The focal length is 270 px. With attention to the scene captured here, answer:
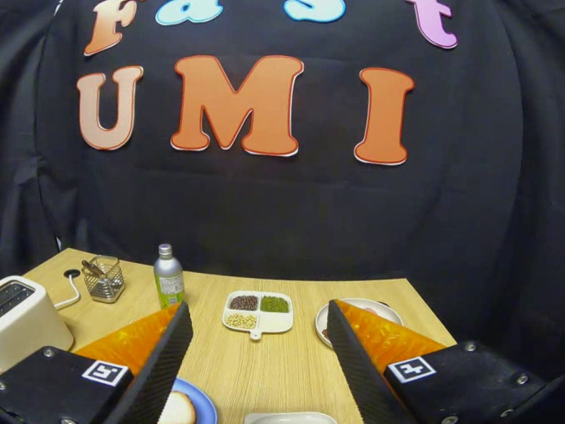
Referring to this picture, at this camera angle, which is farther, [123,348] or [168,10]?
[168,10]

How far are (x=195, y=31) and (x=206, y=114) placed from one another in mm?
309

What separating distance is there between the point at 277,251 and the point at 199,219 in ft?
0.83

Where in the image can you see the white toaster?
(9,318)

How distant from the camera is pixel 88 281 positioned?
51.5 cm

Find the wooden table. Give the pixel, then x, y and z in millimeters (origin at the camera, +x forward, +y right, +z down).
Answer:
[253, 376], at (405, -44, 339)

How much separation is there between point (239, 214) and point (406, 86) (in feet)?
2.08

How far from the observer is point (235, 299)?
61.8 centimetres

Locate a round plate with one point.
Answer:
(385, 312)

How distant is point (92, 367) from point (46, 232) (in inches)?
44.53

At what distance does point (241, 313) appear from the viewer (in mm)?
569

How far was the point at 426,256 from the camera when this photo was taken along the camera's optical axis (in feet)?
2.61

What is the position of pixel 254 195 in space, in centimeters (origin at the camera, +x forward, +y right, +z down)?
(75.3, -7.6, -5.1)

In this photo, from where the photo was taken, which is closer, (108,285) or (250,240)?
(108,285)

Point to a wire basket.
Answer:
[108,285]

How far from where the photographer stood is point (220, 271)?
83.8cm

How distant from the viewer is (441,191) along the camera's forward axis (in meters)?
0.72

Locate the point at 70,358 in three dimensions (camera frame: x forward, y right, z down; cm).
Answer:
(6.3, -7.6, 6.6)

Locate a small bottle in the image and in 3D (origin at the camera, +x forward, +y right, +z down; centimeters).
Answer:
(168, 277), at (50.5, -22.5, 15.5)

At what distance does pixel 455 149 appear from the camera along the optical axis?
678mm

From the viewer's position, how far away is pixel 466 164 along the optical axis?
68.7cm

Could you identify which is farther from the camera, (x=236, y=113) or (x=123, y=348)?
(x=236, y=113)

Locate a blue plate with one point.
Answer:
(205, 417)
